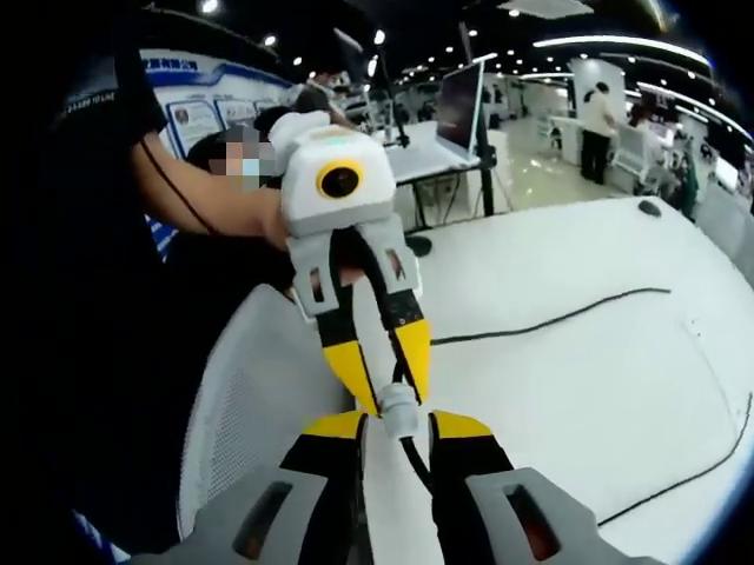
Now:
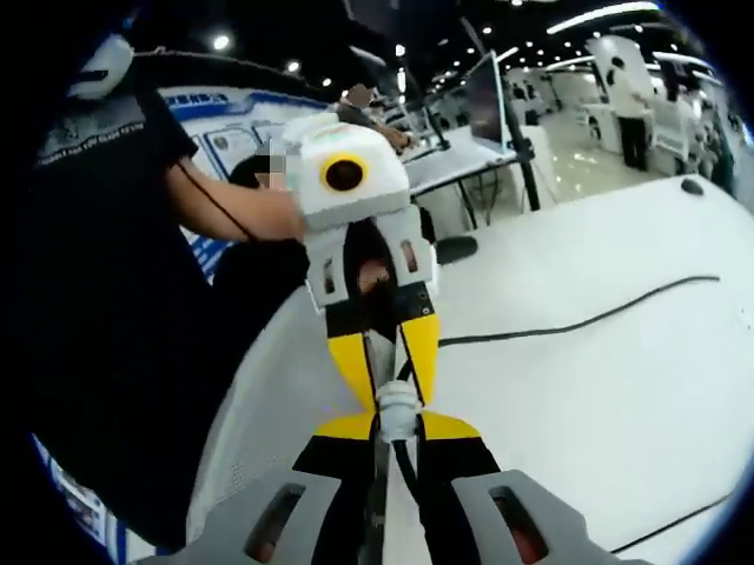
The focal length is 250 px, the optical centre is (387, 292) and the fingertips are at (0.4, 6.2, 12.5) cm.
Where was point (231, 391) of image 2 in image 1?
[202, 389]
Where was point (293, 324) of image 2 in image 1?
[259, 322]
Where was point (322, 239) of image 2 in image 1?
[306, 245]
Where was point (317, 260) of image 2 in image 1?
[303, 267]
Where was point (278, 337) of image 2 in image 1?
[244, 335]
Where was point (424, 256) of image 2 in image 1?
[409, 264]
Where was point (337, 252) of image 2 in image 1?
[323, 259]
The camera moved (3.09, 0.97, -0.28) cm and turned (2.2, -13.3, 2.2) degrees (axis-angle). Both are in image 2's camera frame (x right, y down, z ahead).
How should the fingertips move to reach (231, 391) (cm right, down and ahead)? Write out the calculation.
Same point in image 1: (202, 389)
Lens distortion: too large to triangulate
Estimated depth ≈ 21.4 cm
Right of the camera ≈ -16.7 cm
Down from the camera ≈ 10.6 cm
Offset = (right, down, depth) − fingertips = (-16.7, 10.6, 21.4) − (0.4, 6.2, 12.5) = (-17.1, 4.4, 8.9) cm
If I closed now, would that point be between the fingertips? no
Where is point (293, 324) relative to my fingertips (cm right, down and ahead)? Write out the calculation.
Same point in image 1: (259, 322)
Lens distortion: too large to triangulate
Estimated depth ≈ 29.5 cm
Right of the camera ≈ -11.7 cm
Down from the camera ≈ 3.9 cm
Offset = (right, down, depth) − fingertips = (-11.7, 3.9, 29.5) − (0.4, 6.2, 12.5) = (-12.1, -2.3, 17.0) cm
If I closed now, would that point be between the fingertips? no
